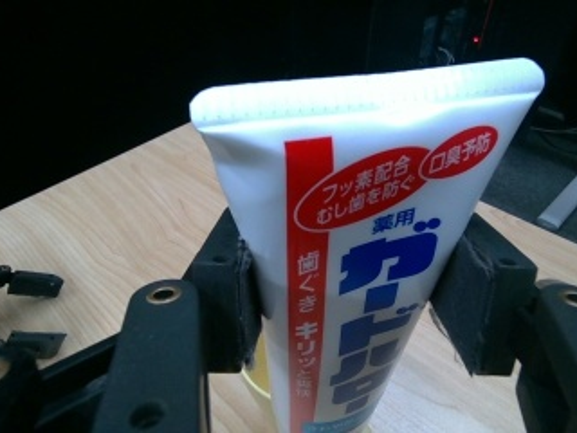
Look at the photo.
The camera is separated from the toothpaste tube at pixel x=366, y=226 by 6.9 centimeters.
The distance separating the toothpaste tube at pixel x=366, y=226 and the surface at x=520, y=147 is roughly 185.5 centimeters.
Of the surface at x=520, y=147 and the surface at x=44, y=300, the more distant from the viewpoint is the surface at x=520, y=147.
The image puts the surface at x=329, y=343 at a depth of 9.0 centimeters.
